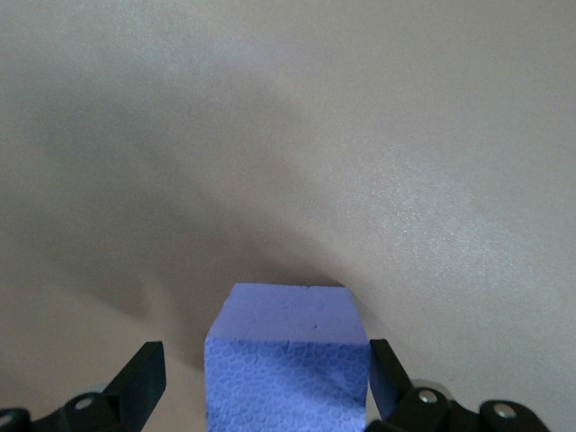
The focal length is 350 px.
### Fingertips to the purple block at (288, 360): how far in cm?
4.0

